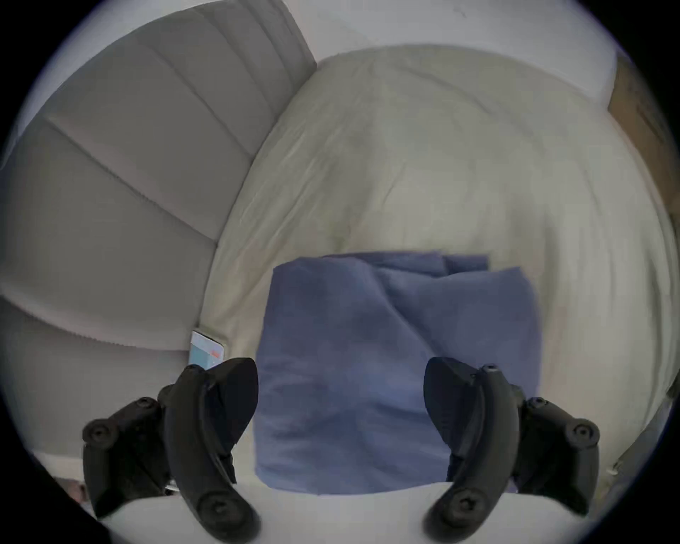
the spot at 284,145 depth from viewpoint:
30.1 centimetres
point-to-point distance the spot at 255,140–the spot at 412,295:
38.0 centimetres
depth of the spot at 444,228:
18.0 centimetres
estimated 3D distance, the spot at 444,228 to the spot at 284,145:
29.6 centimetres
